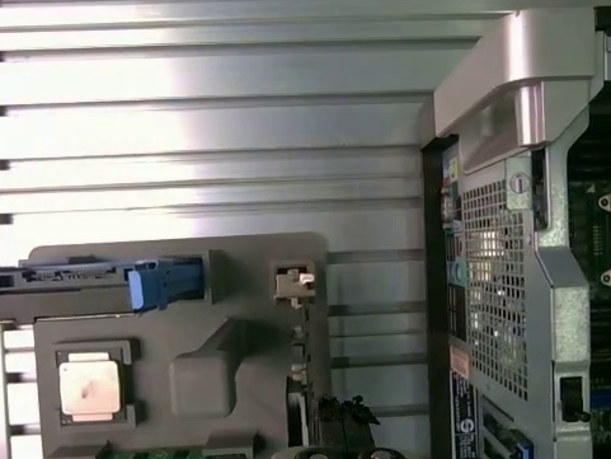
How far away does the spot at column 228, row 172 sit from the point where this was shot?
0.382 m.
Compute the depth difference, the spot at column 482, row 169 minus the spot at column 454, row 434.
-0.067 m.
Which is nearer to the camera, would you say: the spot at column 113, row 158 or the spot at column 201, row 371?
The spot at column 201, row 371.
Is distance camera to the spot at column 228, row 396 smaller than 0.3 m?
Yep.
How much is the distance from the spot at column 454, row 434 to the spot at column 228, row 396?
0.208 m.
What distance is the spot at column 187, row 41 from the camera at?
0.385 m.
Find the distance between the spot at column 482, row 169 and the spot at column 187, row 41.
0.237 m.
